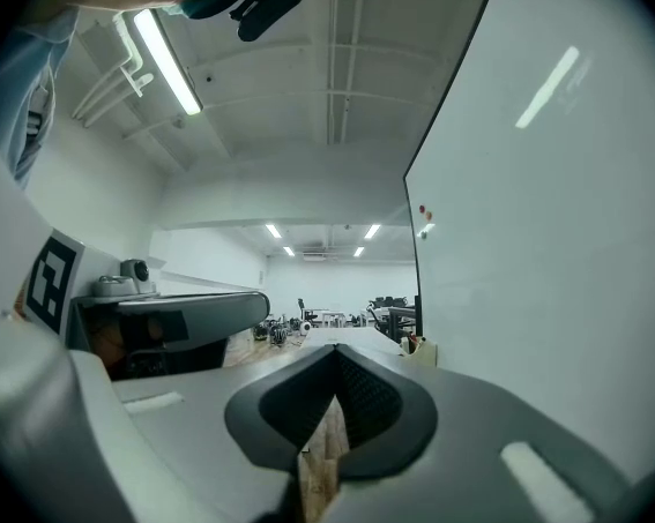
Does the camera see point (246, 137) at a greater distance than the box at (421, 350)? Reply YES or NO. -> YES
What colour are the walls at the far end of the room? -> The walls at the far end are white.
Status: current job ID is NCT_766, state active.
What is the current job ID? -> NCT_766
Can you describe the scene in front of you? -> You are in a bright indoor workspace with strip lights overhead and a large, glossy whiteboard on the right. Your dark gripper fingers are in the foreground, with pale grey surfaces around them. In the background there are tables, chairs and other equipment.
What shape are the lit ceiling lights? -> Long, straight strips.
